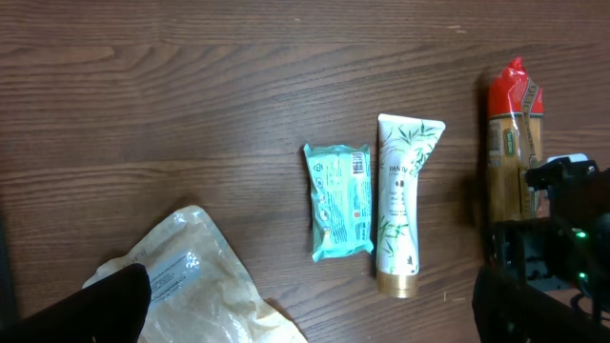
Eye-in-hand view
Is the separation between the green packet at pixel (337, 162) and the tool tip below 6 inches? (yes/no)
Answer: No
If the end effector travels 20 inches straight along where it's pointed, does it stop short of the tube at pixel (410, 134)? (yes/no)
Answer: No
Quick one: is the tube at pixel (410, 134) leftward of the tool tip? (yes/no)
Answer: No
